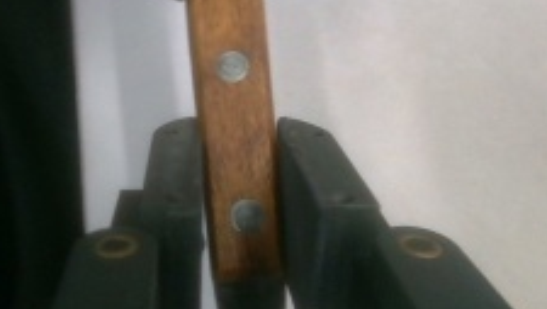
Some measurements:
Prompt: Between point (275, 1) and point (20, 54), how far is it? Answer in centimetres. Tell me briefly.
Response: Around 11.1 cm.

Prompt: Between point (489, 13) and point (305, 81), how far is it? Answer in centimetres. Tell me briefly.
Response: Around 6.3 cm.

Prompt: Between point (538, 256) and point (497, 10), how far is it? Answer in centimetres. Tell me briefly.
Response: Around 7.3 cm.

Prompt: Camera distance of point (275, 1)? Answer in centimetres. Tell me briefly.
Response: Around 16.0 cm.

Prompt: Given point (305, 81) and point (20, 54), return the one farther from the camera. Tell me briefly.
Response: I think point (20, 54).

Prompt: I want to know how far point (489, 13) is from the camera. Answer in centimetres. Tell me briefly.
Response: The depth is 17.1 cm.

